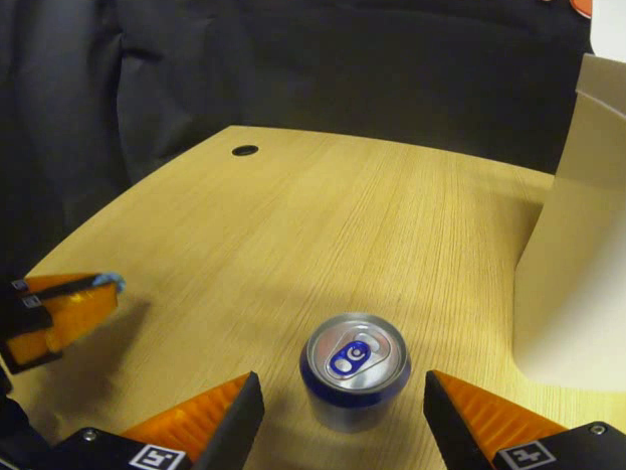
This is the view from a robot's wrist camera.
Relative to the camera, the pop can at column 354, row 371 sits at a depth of 14.7 centimeters.
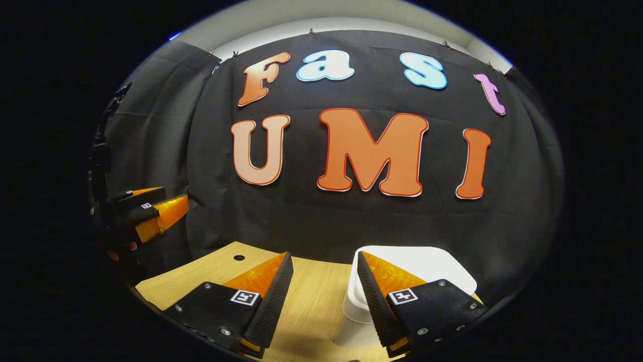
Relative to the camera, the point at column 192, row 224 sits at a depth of 59.1 centimeters.
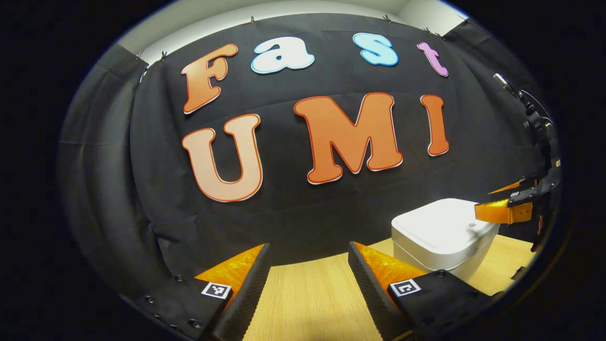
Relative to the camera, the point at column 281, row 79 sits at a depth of 51.2 centimeters.
